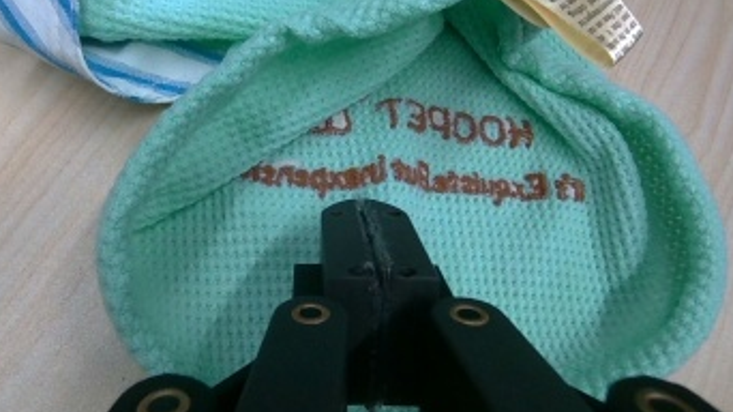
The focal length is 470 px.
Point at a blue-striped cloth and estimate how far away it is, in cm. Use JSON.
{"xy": [146, 71], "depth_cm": 10.1}
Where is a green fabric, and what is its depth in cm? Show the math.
Position in the image: (534, 168)
Edges: (132, 160), (702, 179)
Span in pixels = sqrt((702 - 132)**2 + (179 - 160)**2) = 570 px
True span ~ 12.5 cm
Distance = focal length * true span / span in pixels = 470 * 12.5 / 570 = 10.3 cm
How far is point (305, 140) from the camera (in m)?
0.101
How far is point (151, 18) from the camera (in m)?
0.099
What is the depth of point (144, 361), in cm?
8.5
